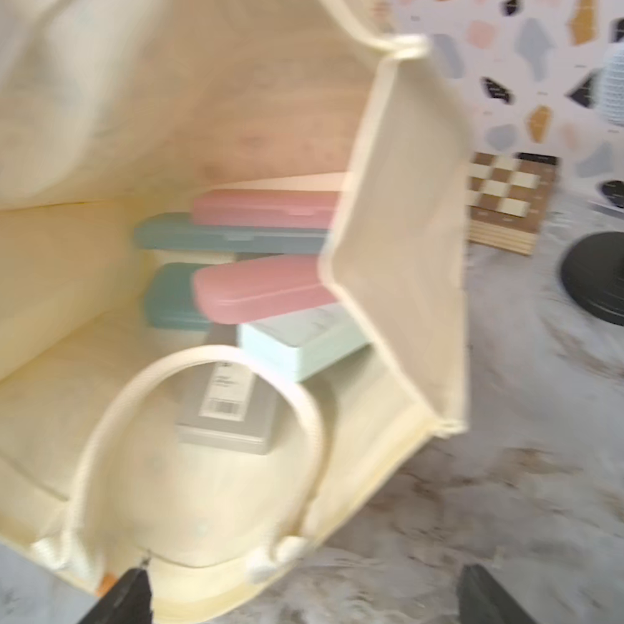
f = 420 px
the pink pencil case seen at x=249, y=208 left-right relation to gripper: Left.
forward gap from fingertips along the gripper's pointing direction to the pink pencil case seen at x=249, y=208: 302 mm.
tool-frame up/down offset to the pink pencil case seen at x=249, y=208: 30 mm up.
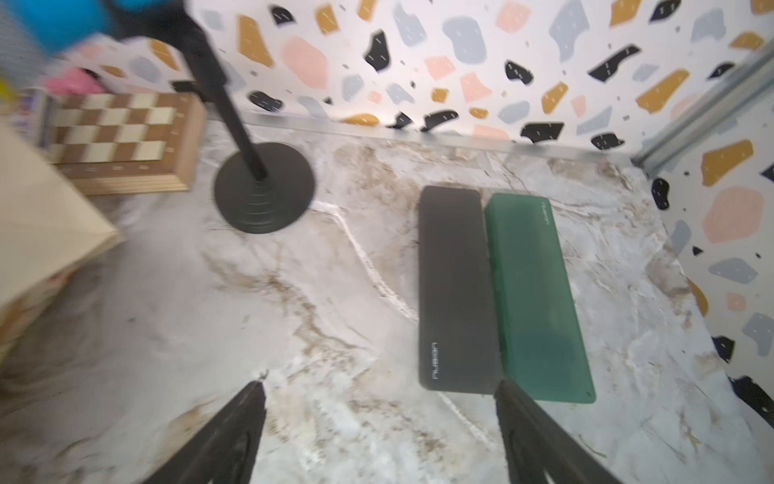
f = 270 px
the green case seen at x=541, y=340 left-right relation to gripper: Right.
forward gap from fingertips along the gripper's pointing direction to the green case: 119 mm.
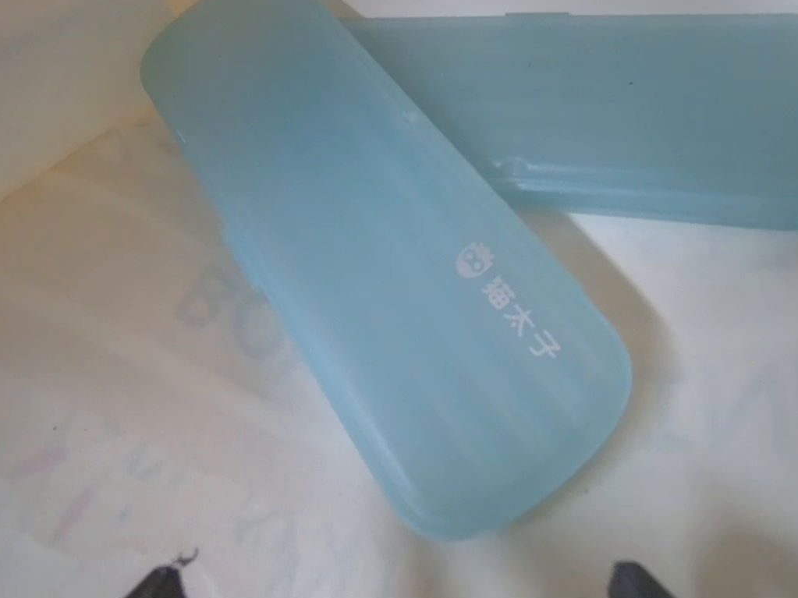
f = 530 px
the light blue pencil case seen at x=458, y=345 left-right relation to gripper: Right.
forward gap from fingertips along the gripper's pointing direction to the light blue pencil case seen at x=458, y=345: 62 mm.
